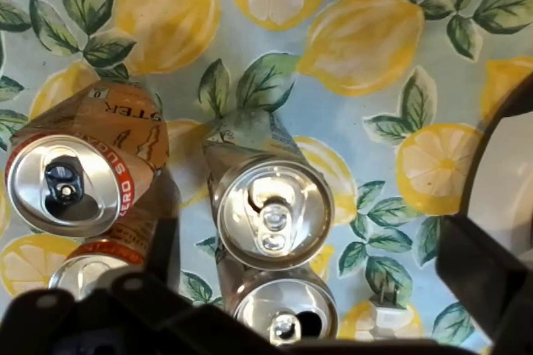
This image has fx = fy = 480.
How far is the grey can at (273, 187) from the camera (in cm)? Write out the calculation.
Real span ≈ 5.2 cm
Opposite edges: (210, 197), (323, 180)
Span in pixels = √((323 - 210)² + (197 - 180)²) = 114 px
Depth = focal length × real span / span in pixels = 480 × 5.2 / 114 = 21.9 cm
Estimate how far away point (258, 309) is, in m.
0.234
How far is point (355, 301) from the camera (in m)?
0.408
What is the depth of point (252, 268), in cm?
24.2
